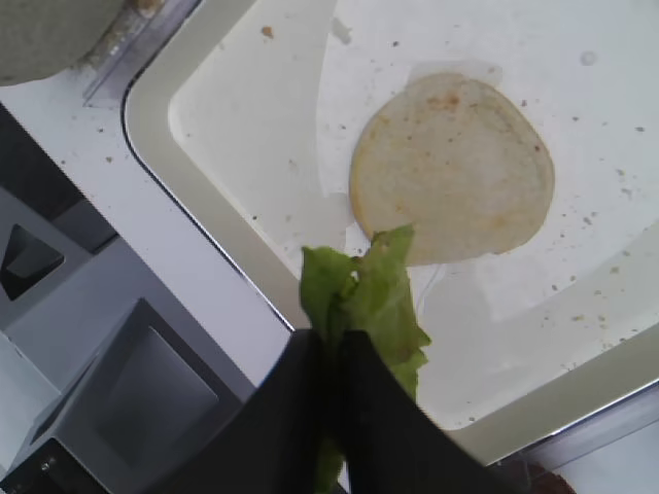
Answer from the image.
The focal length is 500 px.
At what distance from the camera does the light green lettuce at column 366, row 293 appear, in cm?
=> 12.2 centimeters
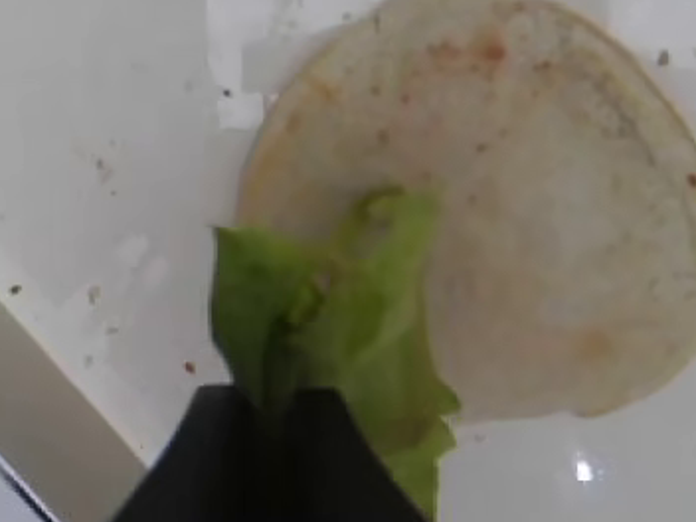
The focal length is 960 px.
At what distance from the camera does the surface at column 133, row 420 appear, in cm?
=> 22.3 centimeters
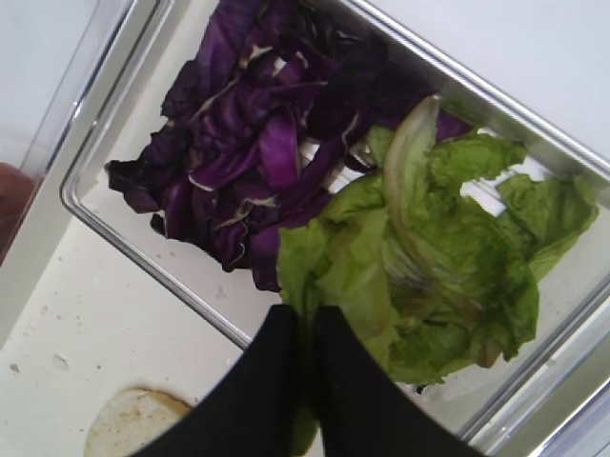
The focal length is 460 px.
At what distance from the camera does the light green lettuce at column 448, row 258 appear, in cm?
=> 20.0 centimeters
